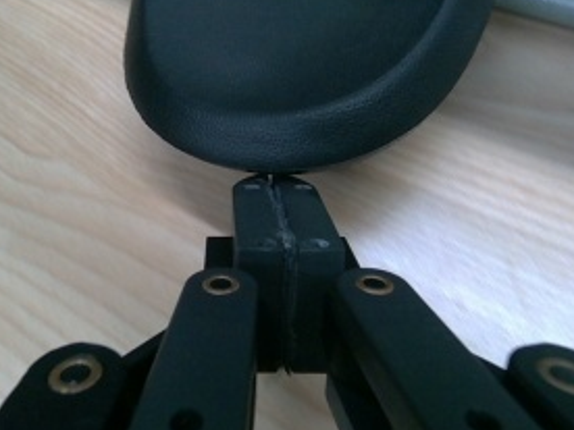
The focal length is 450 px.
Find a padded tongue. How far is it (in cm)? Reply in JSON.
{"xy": [304, 38], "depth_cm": 10.1}
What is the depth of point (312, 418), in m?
0.109
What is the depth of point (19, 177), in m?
0.158
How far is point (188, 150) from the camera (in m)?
0.098
